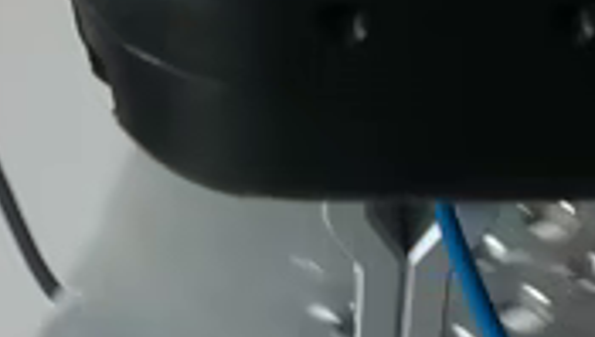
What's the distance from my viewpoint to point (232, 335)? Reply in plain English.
I'd estimate 20.1 cm.
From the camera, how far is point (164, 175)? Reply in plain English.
The camera is 22.6 cm from point (164, 175).
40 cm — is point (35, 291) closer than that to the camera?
yes
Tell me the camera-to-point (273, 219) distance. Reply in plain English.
Its depth is about 21.3 cm.
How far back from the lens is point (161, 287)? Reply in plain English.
Looks like 21.1 cm.
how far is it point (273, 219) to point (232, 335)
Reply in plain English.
Around 2.6 cm.
